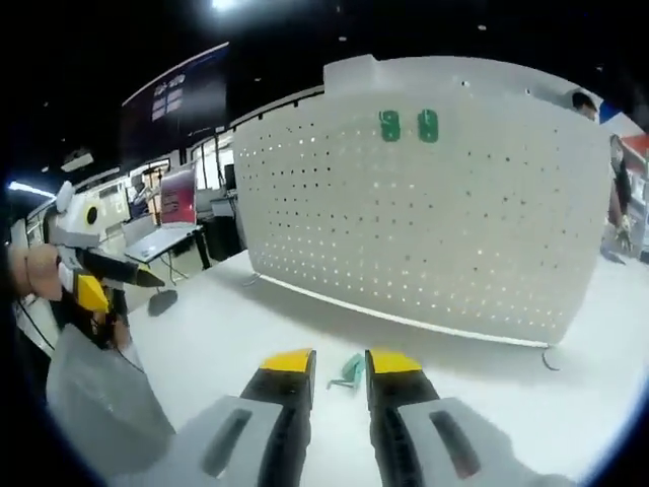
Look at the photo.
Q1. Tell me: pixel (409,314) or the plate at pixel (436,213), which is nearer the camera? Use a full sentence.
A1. Pixel (409,314) and the plate at pixel (436,213) differ in depth, and the closer of them is the plate at pixel (436,213).

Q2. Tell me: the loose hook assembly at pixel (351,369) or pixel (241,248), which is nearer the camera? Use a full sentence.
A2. The loose hook assembly at pixel (351,369) and pixel (241,248) differ in depth, and the closer of them is the loose hook assembly at pixel (351,369).

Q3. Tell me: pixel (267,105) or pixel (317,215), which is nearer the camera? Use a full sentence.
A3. Pixel (267,105) and pixel (317,215) differ in depth, and the closer of them is pixel (317,215).

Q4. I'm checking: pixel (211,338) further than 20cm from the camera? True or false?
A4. true

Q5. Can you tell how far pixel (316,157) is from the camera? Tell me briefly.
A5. Pixel (316,157) has a depth from the camera of 32.1cm.

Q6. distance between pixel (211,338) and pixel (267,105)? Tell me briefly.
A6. The distance of pixel (211,338) from pixel (267,105) is about 474.5cm.

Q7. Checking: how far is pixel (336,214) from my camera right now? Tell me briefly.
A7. The distance from the camera to pixel (336,214) is 34.3cm.

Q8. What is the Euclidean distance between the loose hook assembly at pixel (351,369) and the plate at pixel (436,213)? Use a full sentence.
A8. The loose hook assembly at pixel (351,369) and the plate at pixel (436,213) sit about 24.5cm from each other.

